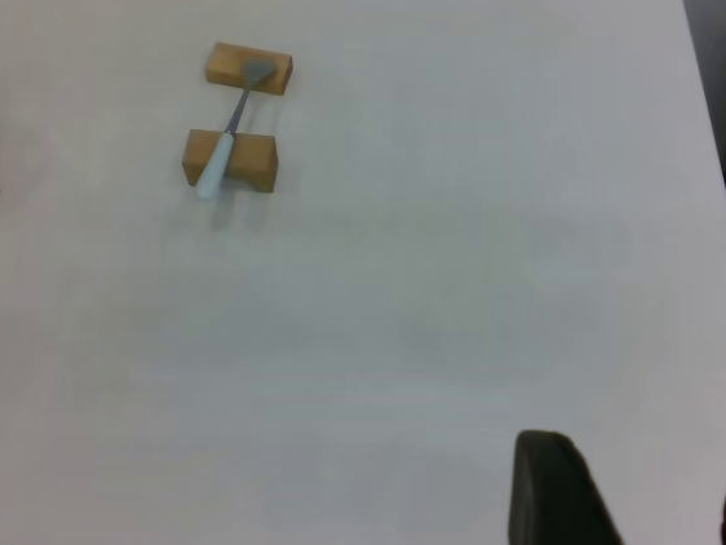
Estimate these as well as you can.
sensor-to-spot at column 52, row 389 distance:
0.488 m
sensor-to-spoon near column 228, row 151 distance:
0.539 m
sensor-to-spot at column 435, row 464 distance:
0.475 m
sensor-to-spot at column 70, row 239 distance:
0.540 m
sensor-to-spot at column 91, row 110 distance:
0.596 m
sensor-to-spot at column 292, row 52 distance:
0.633 m
